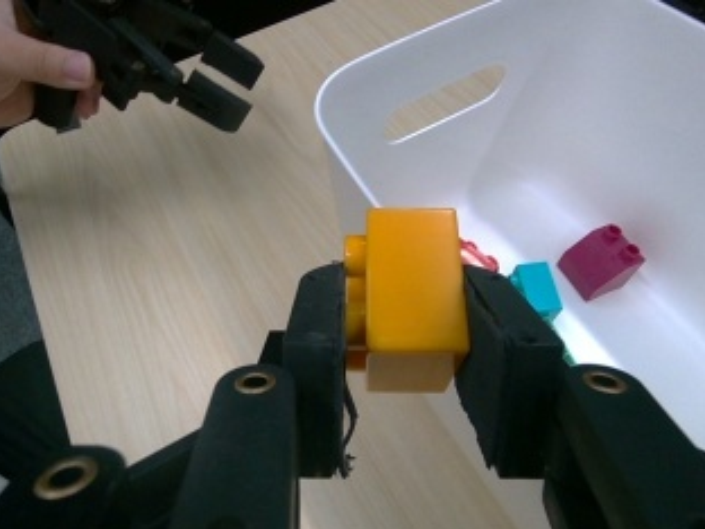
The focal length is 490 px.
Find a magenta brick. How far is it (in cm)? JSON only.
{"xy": [602, 261], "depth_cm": 29.6}
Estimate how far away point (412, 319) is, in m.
0.09
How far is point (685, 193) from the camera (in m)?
0.27
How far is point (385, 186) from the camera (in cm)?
30.0
